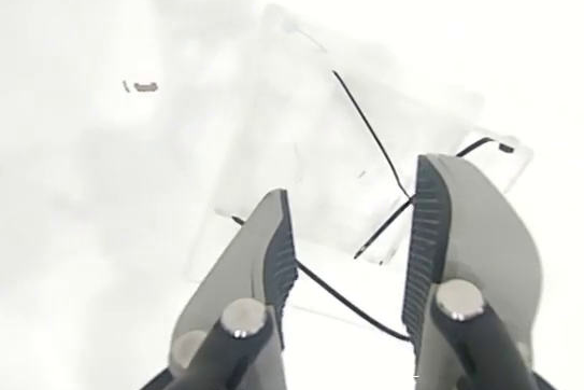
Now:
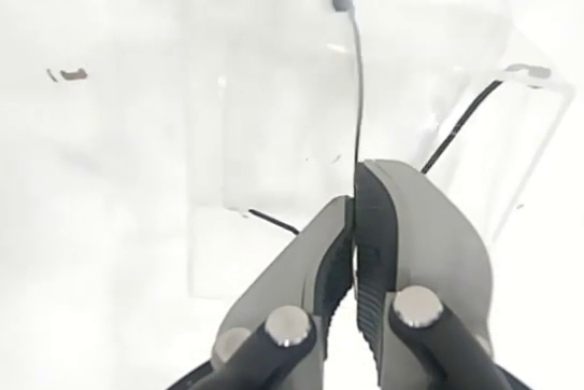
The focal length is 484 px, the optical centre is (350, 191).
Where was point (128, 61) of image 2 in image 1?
[196, 78]
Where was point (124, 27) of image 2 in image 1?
[199, 49]
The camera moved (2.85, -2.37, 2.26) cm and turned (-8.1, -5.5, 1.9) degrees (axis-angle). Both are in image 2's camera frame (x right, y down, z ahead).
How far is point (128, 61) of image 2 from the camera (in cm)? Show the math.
In image 1: (196, 78)
Lens distortion: small
With the camera's turn undone = (196, 78) rotated by (8.1, 5.5, -1.9) degrees = (236, 12)
Parallax in x = 236 - 128 = 108 px
Pixels from centre = 236 - 350 = -114 px
Depth = (focal length × move right - pixels from centre × move ahead) / parallax = (484 × 2.85 - (-114) × 2.26) / 108 = (1379.4 - (-257.64)) / 108 = 1637.04 / 108 = 15.2 cm
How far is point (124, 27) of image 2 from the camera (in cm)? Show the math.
In image 1: (199, 49)
Lens distortion: small
With the camera's turn undone = (199, 49) rotated by (8.1, 5.5, -1.9) degrees = (236, -20)
Parallax in x = 236 - 124 = 112 px
Pixels from centre = 236 - 350 = -114 px
Depth = (focal length × move right - pixels from centre × move ahead) / parallax = (484 × 2.85 - (-114) × 2.26) / 112 = (1379.4 - (-257.64)) / 112 = 1637.04 / 112 = 14.6 cm
